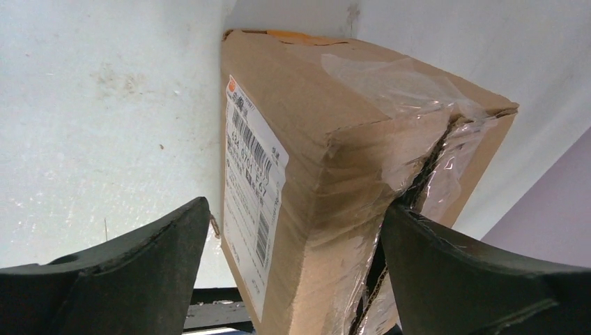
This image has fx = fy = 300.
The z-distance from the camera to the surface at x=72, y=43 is 13.8 cm.
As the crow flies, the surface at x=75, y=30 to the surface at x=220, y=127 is 8.6 cm.
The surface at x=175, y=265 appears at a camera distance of 10.6 cm.
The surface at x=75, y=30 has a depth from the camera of 13.5 cm.
